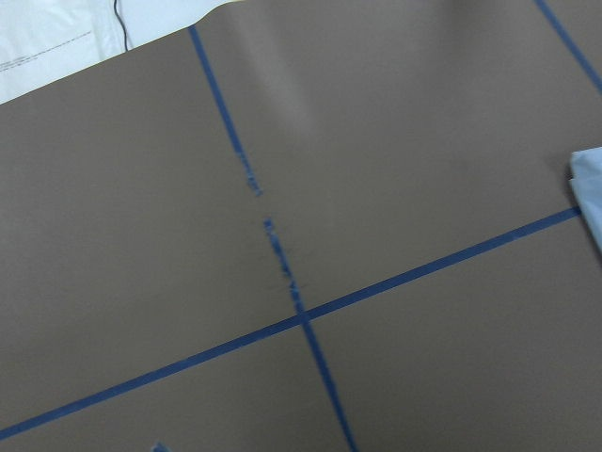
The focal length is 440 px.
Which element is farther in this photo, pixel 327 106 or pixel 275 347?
pixel 327 106

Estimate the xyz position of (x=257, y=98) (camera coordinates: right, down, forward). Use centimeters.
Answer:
(-5.3, -15.7, 52.8)

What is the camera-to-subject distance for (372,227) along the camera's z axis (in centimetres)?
46.9

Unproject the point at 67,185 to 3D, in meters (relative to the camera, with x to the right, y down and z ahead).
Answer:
(-0.286, -0.052, 0.533)

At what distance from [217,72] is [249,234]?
214 millimetres

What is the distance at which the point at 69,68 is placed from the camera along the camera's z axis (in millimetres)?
704

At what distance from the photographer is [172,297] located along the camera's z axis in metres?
0.480

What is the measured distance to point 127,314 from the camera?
48.2 cm

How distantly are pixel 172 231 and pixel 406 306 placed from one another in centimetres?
27.0

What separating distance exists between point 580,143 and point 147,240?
1.588 ft

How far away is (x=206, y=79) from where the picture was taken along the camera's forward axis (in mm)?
544

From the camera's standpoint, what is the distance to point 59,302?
496 mm

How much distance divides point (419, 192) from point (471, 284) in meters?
0.109

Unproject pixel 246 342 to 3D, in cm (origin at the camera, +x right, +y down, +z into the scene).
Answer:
(-5.7, 11.9, 45.7)

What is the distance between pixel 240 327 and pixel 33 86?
554mm

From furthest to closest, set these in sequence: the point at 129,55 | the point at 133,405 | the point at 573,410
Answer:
1. the point at 129,55
2. the point at 133,405
3. the point at 573,410

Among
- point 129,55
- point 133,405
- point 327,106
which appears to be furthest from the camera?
point 129,55

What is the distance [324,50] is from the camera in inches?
20.99

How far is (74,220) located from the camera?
1.705 feet

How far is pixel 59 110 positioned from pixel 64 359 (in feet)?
1.021

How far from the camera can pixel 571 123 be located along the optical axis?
467mm

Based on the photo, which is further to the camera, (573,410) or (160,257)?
(160,257)

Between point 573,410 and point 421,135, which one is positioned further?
point 421,135
